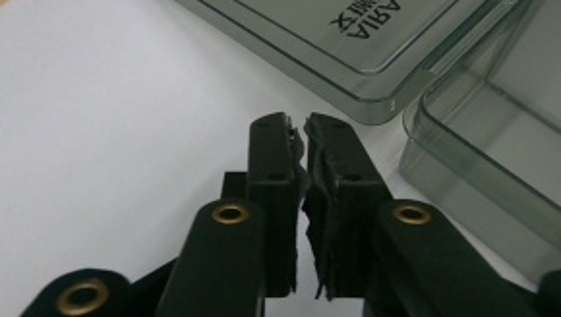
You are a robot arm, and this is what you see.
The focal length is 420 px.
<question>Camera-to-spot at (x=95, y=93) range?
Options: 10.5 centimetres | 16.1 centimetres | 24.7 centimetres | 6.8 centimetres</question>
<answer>16.1 centimetres</answer>
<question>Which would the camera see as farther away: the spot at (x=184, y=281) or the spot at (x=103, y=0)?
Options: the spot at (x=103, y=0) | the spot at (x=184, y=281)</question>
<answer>the spot at (x=103, y=0)</answer>
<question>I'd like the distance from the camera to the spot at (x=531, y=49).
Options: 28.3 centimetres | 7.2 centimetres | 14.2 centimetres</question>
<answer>14.2 centimetres</answer>
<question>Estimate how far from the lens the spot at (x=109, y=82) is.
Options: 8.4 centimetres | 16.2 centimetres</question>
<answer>16.2 centimetres</answer>
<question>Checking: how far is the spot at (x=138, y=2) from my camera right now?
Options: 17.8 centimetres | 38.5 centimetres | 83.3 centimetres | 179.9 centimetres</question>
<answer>17.8 centimetres</answer>
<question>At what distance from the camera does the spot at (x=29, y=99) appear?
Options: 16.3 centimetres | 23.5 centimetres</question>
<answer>16.3 centimetres</answer>
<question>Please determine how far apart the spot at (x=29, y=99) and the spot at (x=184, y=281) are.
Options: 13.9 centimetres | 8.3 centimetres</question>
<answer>13.9 centimetres</answer>
